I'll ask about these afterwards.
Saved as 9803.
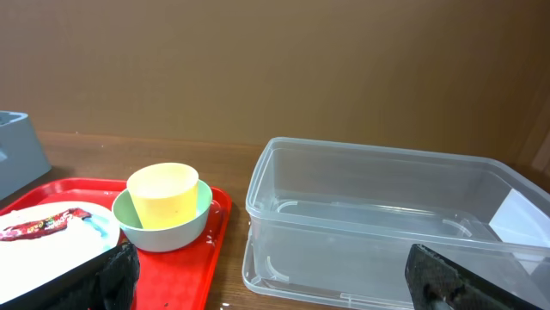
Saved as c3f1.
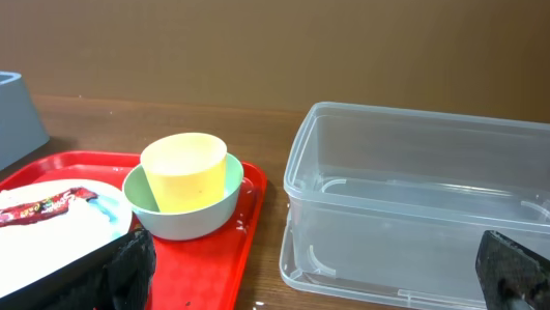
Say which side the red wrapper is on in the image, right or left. Left
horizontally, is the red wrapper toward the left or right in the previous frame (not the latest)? Left
